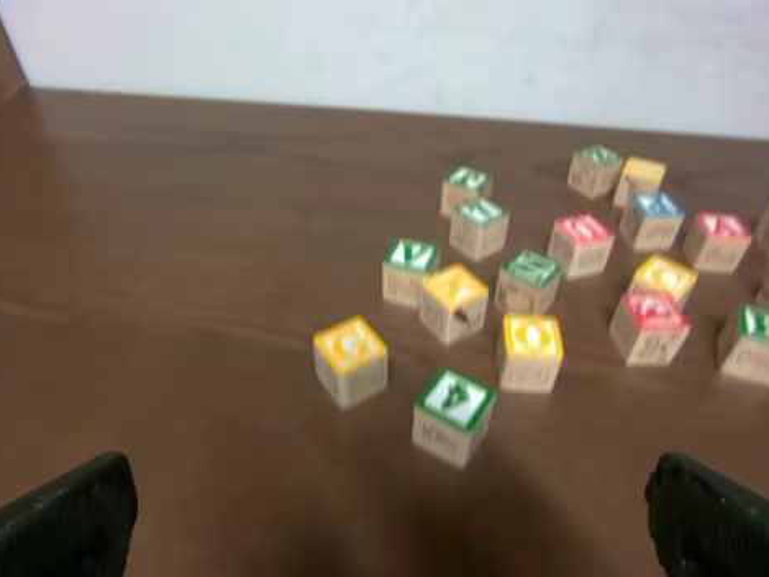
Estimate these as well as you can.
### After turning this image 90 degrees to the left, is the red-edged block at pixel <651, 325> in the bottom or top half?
Top.

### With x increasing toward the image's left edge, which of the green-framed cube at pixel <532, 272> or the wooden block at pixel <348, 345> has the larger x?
The wooden block.

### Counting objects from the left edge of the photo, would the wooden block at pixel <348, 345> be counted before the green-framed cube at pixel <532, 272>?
Yes.

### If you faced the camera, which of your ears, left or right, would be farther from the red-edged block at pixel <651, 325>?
Right.

